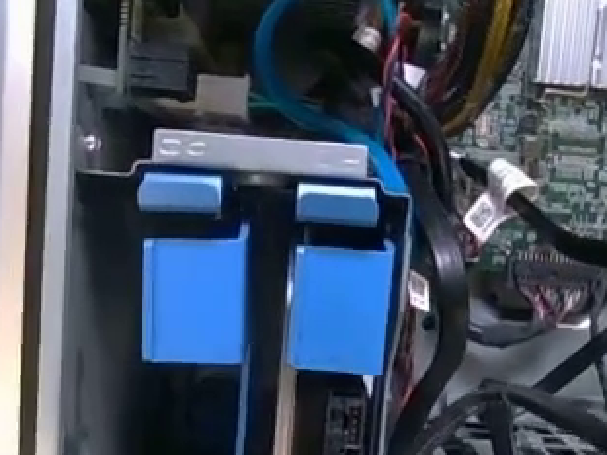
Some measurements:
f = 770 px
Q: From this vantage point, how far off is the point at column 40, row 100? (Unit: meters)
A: 0.146
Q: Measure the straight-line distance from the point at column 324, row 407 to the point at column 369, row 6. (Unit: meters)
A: 0.112
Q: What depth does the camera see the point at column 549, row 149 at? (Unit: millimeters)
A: 296
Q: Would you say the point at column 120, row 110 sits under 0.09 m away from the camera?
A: Nope
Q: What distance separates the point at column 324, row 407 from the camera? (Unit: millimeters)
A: 170
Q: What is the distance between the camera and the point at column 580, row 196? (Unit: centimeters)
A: 29.7
